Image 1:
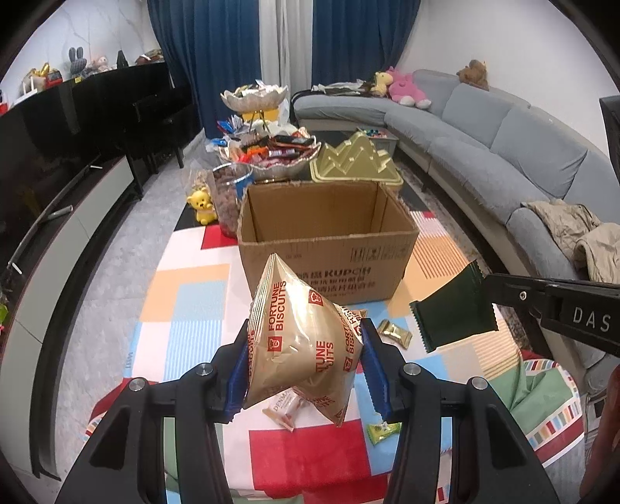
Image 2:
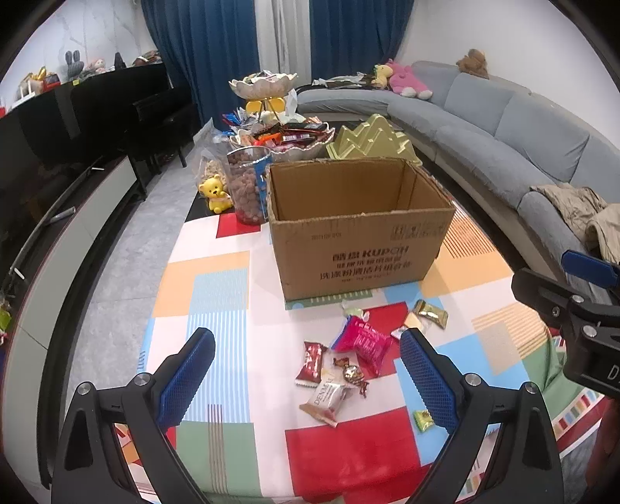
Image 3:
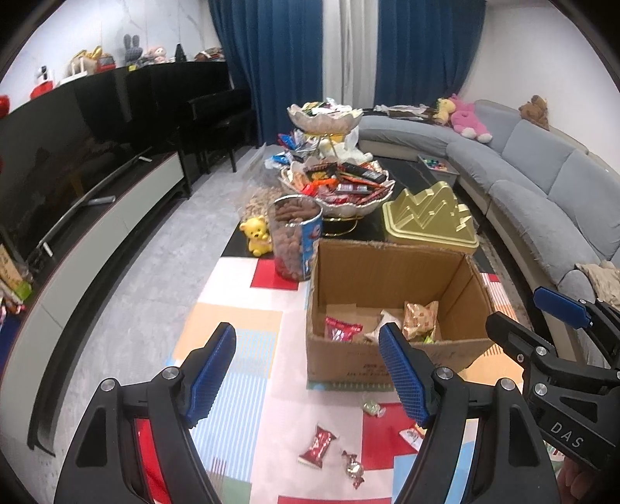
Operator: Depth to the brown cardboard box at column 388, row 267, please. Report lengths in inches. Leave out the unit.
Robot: 13.3
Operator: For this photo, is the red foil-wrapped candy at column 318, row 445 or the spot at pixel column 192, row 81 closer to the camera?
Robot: red foil-wrapped candy at column 318, row 445
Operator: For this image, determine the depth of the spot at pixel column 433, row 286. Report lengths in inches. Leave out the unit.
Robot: 14.0
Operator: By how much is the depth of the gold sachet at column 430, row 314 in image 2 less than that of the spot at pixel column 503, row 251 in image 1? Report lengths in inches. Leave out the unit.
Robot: 18.9
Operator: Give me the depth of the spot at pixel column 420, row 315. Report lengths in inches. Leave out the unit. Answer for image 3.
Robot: 13.1
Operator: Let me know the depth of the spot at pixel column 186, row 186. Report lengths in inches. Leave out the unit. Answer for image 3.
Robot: 61.6
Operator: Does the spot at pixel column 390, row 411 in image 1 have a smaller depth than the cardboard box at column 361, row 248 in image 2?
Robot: Yep
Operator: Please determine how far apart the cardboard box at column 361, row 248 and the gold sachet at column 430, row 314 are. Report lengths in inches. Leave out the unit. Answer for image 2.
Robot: 6.1
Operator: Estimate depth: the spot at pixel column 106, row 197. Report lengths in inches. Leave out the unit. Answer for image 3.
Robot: 33.8
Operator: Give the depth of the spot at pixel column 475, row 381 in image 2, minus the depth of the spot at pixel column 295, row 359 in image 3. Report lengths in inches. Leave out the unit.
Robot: -11.5
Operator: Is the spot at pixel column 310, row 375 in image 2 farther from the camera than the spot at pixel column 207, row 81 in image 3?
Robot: Nope
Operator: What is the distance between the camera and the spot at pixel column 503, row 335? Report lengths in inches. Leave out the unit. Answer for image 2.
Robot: 11.0
